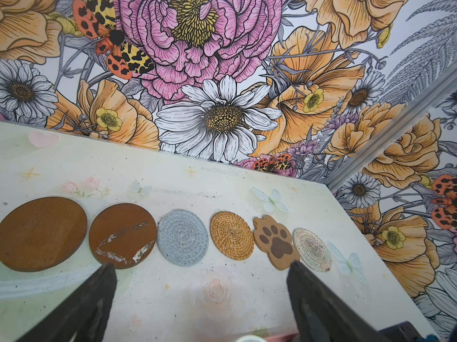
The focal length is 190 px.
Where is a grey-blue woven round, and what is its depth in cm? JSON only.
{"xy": [182, 233], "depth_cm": 37.5}
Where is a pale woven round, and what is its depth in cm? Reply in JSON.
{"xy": [231, 234], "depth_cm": 42.2}
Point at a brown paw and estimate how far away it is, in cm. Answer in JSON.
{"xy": [271, 234], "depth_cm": 46.5}
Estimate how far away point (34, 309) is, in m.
0.236
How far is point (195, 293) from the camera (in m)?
0.318
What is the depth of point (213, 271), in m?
0.355
